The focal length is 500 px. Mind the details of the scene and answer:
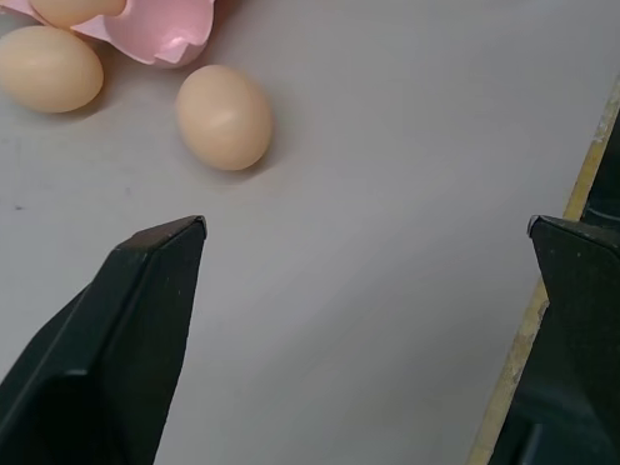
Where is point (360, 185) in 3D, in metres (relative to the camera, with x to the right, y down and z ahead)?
(0.022, -0.020, 0.210)

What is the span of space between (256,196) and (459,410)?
115 millimetres

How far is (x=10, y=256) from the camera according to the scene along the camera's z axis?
216 millimetres

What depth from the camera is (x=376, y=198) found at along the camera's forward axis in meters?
0.207

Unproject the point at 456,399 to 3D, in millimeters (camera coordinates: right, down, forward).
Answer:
(53, 60, 178)

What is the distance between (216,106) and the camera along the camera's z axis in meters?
0.195

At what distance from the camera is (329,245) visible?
0.659 ft

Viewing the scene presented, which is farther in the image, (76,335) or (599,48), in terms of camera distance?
(599,48)

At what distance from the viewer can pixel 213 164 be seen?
205 mm

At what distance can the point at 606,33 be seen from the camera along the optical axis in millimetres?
230

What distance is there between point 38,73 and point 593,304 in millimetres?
228

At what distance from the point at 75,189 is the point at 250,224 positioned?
85 millimetres

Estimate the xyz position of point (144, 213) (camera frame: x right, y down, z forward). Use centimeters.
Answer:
(-7.2, -0.9, 21.6)

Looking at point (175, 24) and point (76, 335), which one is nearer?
point (76, 335)

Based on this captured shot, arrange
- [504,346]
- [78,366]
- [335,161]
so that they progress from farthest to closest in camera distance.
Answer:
[335,161], [504,346], [78,366]

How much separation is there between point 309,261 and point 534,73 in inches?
5.50

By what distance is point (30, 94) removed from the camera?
218 mm

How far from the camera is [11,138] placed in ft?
0.780

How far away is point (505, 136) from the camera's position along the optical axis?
0.215 m

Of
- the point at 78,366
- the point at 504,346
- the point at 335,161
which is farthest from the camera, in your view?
the point at 335,161

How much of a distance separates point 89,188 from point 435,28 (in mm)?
182

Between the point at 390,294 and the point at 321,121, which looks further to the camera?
the point at 321,121

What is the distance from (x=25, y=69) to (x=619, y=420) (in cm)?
24.3
